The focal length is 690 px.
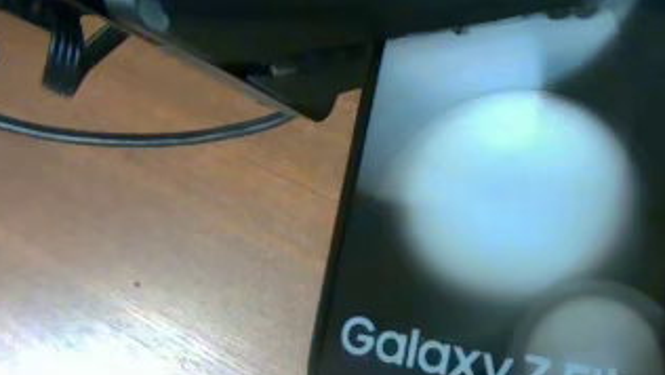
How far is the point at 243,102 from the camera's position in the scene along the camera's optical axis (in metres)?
0.431

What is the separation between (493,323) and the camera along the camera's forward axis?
0.108 metres

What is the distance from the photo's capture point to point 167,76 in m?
0.467

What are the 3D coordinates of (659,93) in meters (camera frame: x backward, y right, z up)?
(-0.102, 0.052, 0.015)

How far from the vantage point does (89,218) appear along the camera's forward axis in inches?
18.37

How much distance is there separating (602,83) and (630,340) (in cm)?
4.1

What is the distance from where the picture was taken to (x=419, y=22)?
0.384 feet

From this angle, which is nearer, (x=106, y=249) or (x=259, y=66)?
(x=259, y=66)

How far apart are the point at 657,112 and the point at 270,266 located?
30.6 centimetres

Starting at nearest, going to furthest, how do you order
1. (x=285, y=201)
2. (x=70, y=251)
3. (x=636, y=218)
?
1. (x=636, y=218)
2. (x=285, y=201)
3. (x=70, y=251)

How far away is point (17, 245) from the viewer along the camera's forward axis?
491 millimetres

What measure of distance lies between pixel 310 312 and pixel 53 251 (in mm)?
198

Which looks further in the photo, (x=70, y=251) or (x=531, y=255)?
(x=70, y=251)

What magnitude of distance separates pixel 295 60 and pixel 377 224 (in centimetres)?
4.0

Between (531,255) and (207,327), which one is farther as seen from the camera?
(207,327)

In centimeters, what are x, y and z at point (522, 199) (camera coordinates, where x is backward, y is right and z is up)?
(-10.9, 3.1, -0.2)

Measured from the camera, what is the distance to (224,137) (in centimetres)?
43.0

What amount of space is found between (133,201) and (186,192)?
0.040 m

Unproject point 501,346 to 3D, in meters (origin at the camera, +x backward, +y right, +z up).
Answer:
(-0.106, 0.027, -0.026)

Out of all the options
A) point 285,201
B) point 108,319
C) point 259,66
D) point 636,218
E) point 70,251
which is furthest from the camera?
point 70,251

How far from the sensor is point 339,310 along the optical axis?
121 mm

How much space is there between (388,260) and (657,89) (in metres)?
0.053

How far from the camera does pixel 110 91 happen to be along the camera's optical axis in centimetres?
48.9
